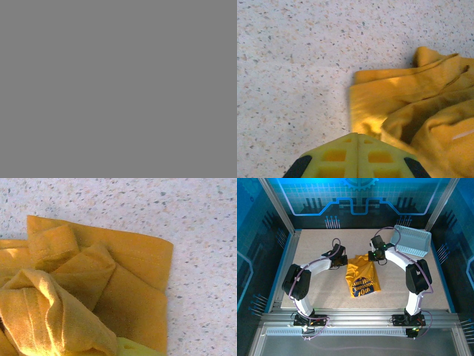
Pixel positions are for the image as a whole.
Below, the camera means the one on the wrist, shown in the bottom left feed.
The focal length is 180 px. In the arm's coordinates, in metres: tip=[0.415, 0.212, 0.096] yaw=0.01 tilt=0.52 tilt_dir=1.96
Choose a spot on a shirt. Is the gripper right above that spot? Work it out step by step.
Shirt: at (79, 273)
Where the gripper would land: (130, 320)
Offset right in the picture ≈ -0.042 m
Offset up in the picture ≈ 0.041 m
Picture right, in the arm's axes = (cos(yaw), sin(yaw)) = (cos(0.01), sin(0.01)) = (1.000, 0.010)
Picture up, in the arm's axes = (-sin(yaw), cos(yaw)) = (-0.010, 1.000)
Move = offset right × picture right + offset up × picture up = -0.042 × (1.000, 0.010) + 0.041 × (-0.010, 1.000) = (-0.042, 0.041) m
Goal = tip + move = (0.415, 0.212) + (-0.042, 0.041) = (0.373, 0.253) m
Distance to move = √((-0.042)² + 0.041²) = 0.059 m
Lined up (within 0.02 m)? 0.059 ≥ 0.02, so no
